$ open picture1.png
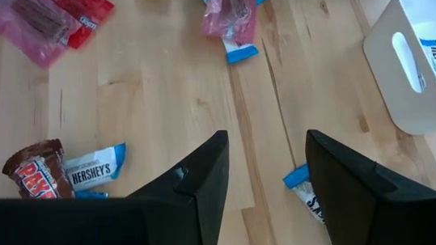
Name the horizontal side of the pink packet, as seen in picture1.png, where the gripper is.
right
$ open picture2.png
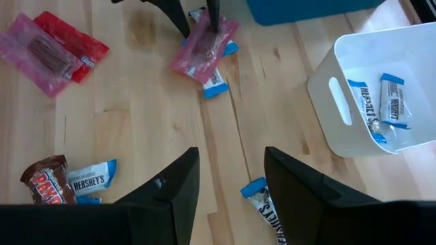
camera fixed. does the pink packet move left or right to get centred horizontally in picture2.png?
right
